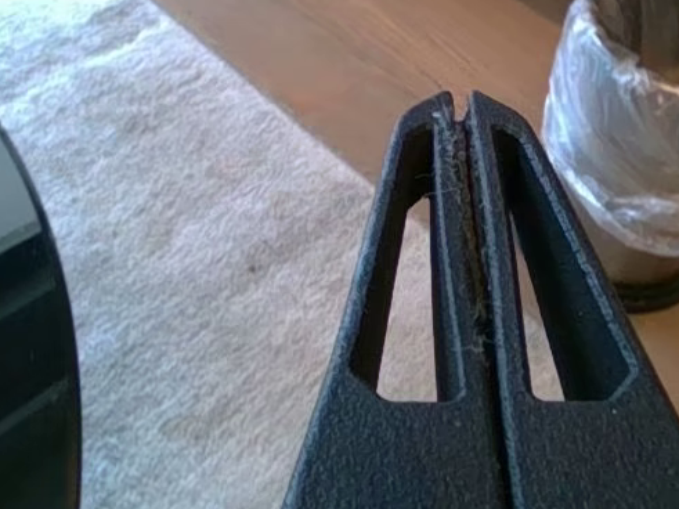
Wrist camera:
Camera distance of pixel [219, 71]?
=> around 1194 mm
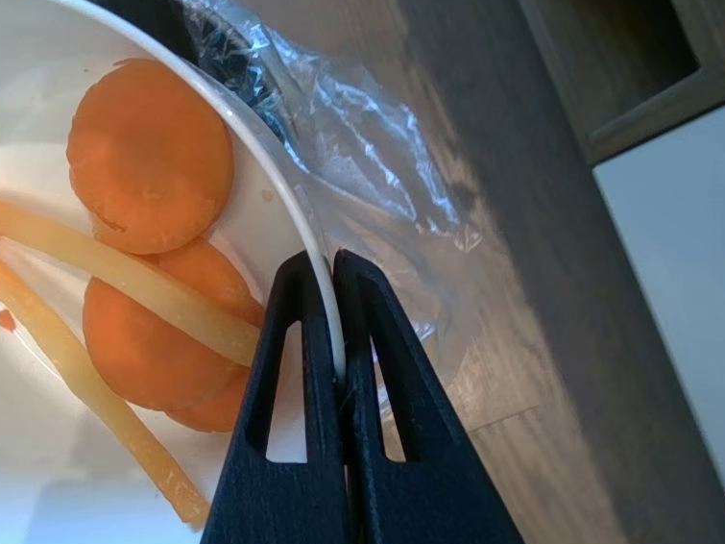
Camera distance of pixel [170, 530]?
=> around 133 mm
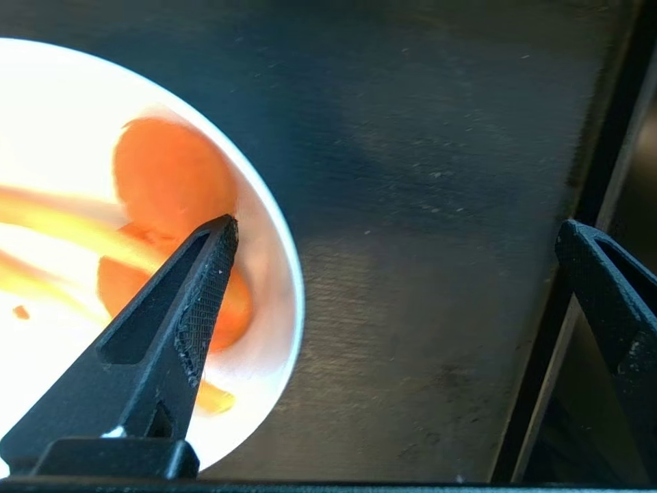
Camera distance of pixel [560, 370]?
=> around 174 mm
